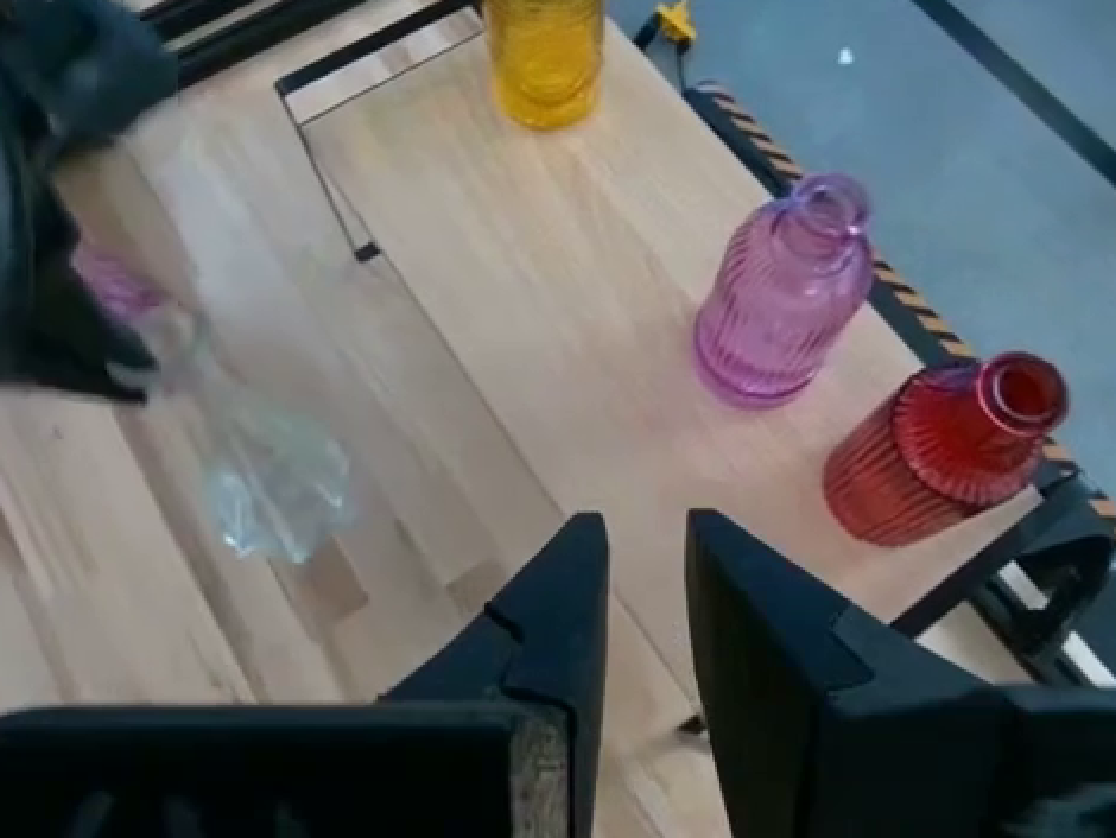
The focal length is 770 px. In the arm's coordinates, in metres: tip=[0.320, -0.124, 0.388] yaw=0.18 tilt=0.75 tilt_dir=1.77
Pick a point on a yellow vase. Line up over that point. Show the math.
Yellow vase: pixel (561, 91)
Where the gripper would land: (601, 685)
Gap right in the picture ≈ -0.023 m
Gap up in the picture ≈ 0.296 m
Picture right, in the arm's axes = (cos(yaw), sin(yaw)) = (cos(0.18), sin(0.18)) = (0.984, 0.179)
Picture up, in the arm's axes = (-sin(yaw), cos(yaw)) = (-0.179, 0.984)
Move = gap right × picture right + gap up × picture up = -0.023 × (0.984, 0.179) + 0.296 × (-0.179, 0.984) = (-0.076, 0.287) m
Target = tip + move = (0.320, -0.124) + (-0.076, 0.287) = (0.244, 0.163) m
Distance to move = √((-0.076)² + 0.287²) = 0.297 m
Lined up to begin with (within 0.02 m)? 0.297 ≥ 0.02, so no
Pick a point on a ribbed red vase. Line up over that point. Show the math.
Ribbed red vase: pixel (941, 456)
Where the gripper would land: (601, 685)
Gap right in the picture ≈ 0.120 m
Gap up in the picture ≈ 0.068 m
Picture right, in the arm's axes = (cos(yaw), sin(yaw)) = (cos(0.18), sin(0.18)) = (0.984, 0.179)
Picture up, in the arm's axes = (-sin(yaw), cos(yaw)) = (-0.179, 0.984)
Move = gap right × picture right + gap up × picture up = 0.120 × (0.984, 0.179) + 0.068 × (-0.179, 0.984) = (0.106, 0.088) m
Target = tip + move = (0.320, -0.124) + (0.106, 0.088) = (0.426, -0.036) m
Distance to move = √(0.106² + 0.088²) = 0.138 m
Lined up to begin with (within 0.02 m)? 0.138 ≥ 0.02, so no
